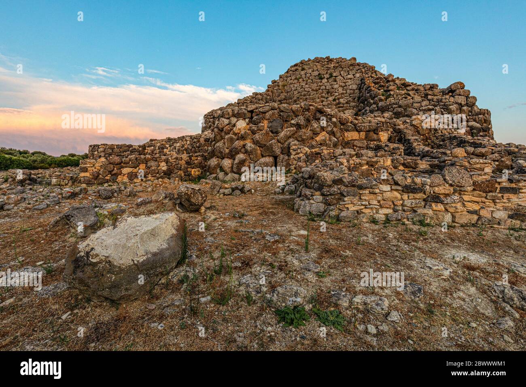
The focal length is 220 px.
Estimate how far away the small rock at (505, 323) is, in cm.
253.9
